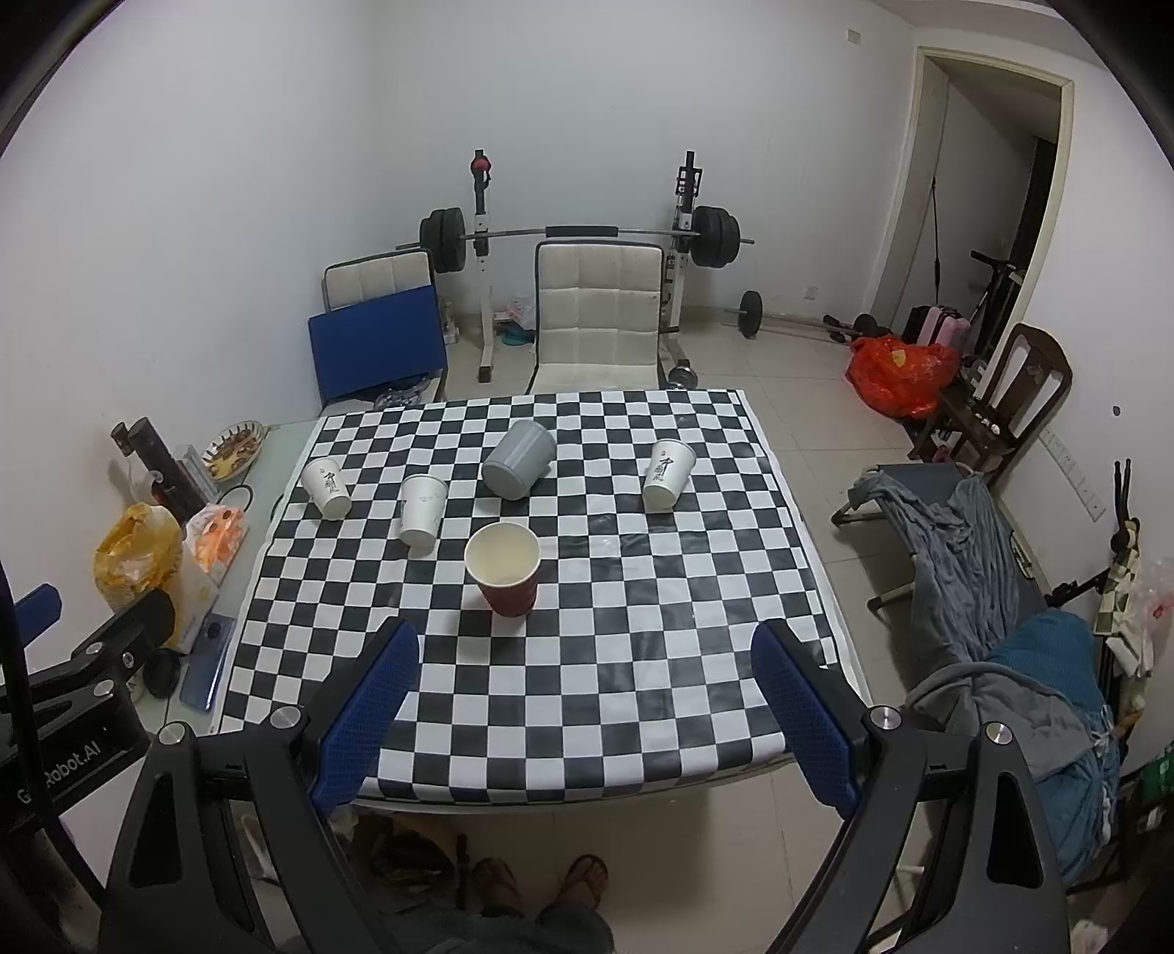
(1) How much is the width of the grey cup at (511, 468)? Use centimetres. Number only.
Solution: 8.2
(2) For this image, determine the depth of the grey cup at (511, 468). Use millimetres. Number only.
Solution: 665
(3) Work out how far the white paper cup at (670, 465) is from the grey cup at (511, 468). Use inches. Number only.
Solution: 9.5
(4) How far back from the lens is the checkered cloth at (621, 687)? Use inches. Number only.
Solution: 20.6
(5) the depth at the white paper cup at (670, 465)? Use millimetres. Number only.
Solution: 689
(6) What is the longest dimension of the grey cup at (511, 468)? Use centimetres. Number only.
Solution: 12.9
